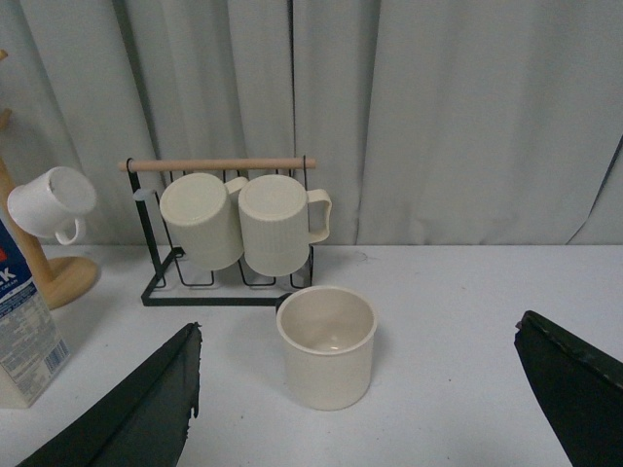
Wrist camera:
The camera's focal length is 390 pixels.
If the white mug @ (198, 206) tows the cup behind it, which way is the pair heading in the image, left or right? -> left
If you rotated the image a full 360 degrees, which side of the white mug would the cup be on, right or left? -> right
A scan reads the image's pixels row by row starting from the bottom. Which does it reach first, the white mug or the cup? -> the cup
